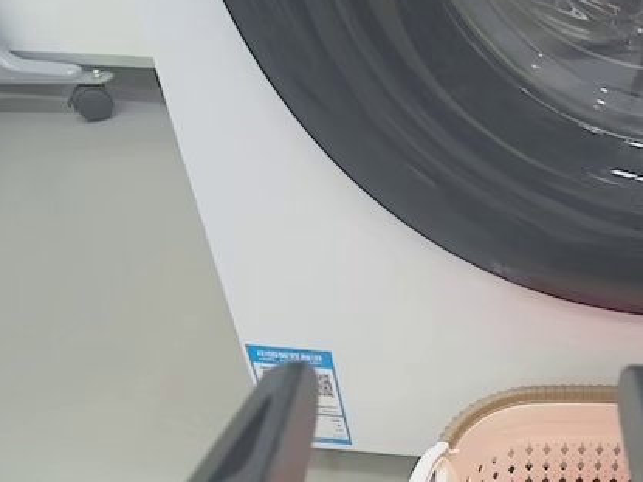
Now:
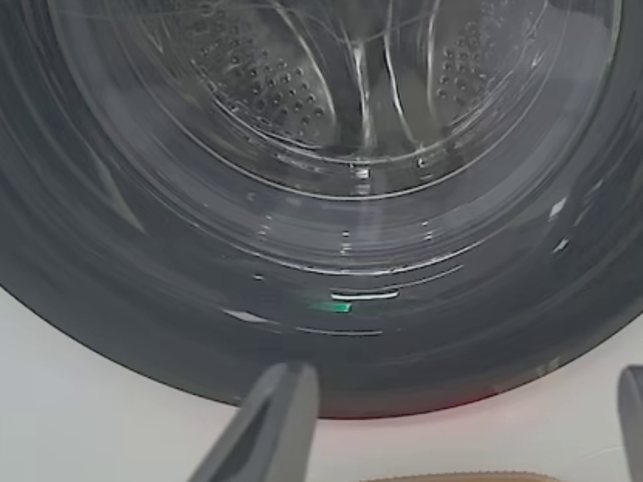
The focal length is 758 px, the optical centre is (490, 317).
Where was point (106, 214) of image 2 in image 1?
[411, 52]
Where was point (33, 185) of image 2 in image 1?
[342, 11]
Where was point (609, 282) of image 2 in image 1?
out of view
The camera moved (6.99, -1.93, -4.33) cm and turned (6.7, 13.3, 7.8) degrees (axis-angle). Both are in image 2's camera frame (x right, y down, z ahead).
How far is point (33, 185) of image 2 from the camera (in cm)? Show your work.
Same point in image 1: (342, 11)
Lens distortion: too large to triangulate
Estimated depth: about 38.8 cm
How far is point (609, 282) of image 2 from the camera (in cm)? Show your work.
Same point in image 1: out of view, so can't triangulate
Estimated depth: about 44.8 cm
